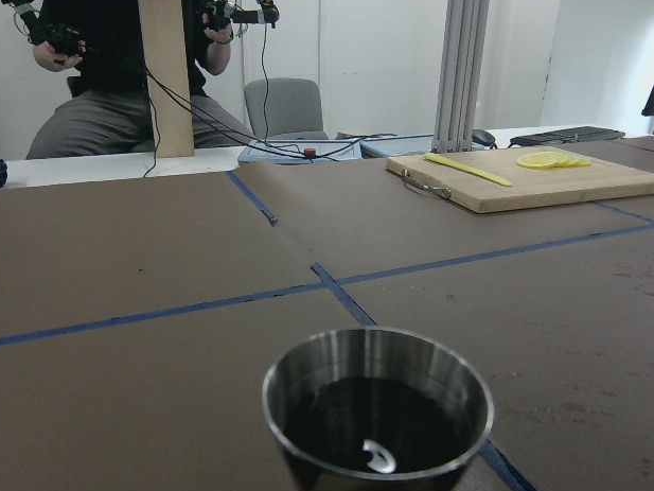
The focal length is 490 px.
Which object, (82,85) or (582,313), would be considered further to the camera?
(82,85)

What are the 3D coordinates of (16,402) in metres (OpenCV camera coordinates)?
(-0.172, 0.087, 0.271)

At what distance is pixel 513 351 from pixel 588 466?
0.309 feet

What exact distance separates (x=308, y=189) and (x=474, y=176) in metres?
0.223

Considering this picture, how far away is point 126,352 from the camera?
1.033 feet

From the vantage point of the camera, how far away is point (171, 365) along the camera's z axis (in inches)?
11.97

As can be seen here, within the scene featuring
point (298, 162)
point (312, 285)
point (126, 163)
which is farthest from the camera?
point (126, 163)

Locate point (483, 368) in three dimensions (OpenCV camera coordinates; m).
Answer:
(0.097, 0.076, 0.305)

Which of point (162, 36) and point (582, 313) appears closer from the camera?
point (582, 313)

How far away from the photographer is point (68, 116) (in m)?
1.378

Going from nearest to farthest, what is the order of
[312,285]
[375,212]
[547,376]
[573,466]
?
[573,466] < [547,376] < [312,285] < [375,212]

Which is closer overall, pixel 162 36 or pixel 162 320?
pixel 162 320

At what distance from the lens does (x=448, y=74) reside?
781 mm

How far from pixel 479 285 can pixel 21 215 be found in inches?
19.52

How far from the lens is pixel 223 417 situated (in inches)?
10.34

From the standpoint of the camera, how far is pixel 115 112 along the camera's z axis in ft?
4.906

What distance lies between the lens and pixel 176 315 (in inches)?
14.11

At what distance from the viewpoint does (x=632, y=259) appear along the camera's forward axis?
0.464 metres

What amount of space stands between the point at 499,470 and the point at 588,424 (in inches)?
2.60

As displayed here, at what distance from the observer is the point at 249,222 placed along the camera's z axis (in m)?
0.544

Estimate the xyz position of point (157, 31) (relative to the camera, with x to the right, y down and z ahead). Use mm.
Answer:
(-407, -514, 1180)

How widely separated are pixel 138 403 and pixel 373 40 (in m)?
2.831

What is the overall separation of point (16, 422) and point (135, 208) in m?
0.357
